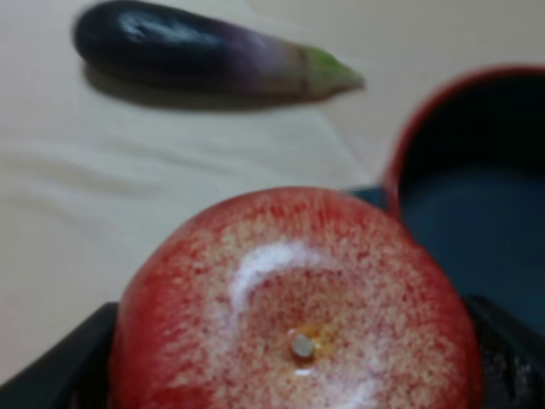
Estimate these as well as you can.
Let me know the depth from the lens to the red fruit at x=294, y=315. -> 0.083 m
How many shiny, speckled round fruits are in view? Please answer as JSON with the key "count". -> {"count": 1}
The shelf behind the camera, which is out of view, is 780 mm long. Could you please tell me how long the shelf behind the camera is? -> The shelf behind the camera is 780 mm long.
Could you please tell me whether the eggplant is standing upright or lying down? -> Lying on its side
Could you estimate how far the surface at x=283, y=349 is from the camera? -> 0.081 m
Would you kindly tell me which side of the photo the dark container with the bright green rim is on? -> The dark container is on the right side, but its rim is red rather than green.
